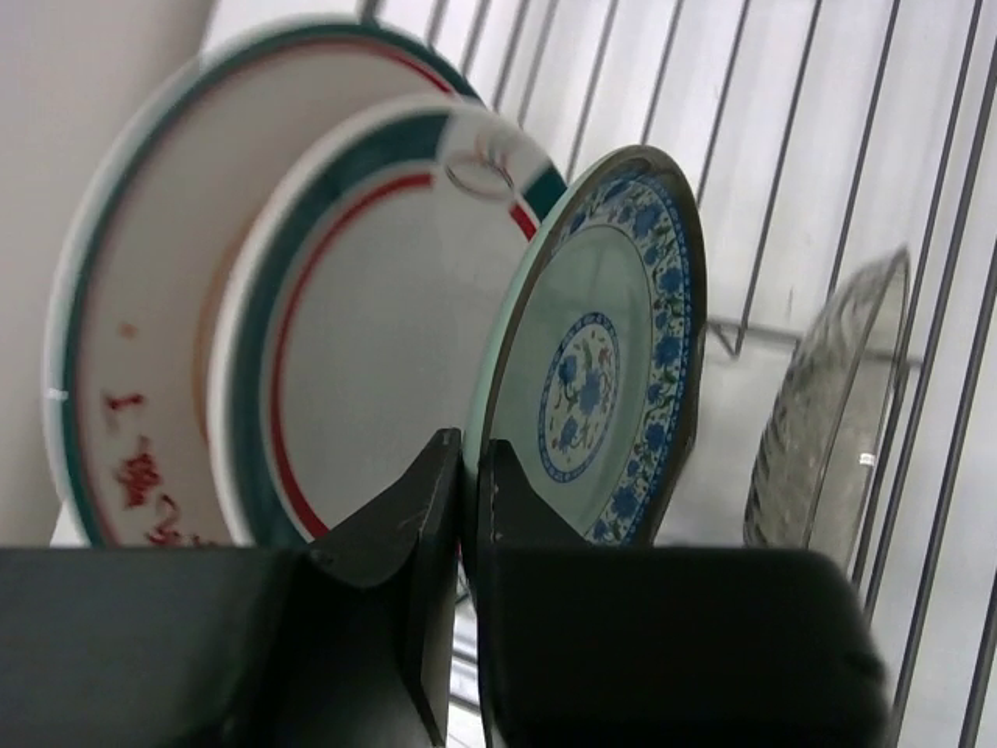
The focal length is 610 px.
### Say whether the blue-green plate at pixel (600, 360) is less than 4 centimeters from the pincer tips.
No

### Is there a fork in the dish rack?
No, there is no fork to be seen in the rack.

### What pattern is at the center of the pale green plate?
Blue flowers inside an oval border

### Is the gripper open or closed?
The gripper is closed on the edge of the pale green plate.

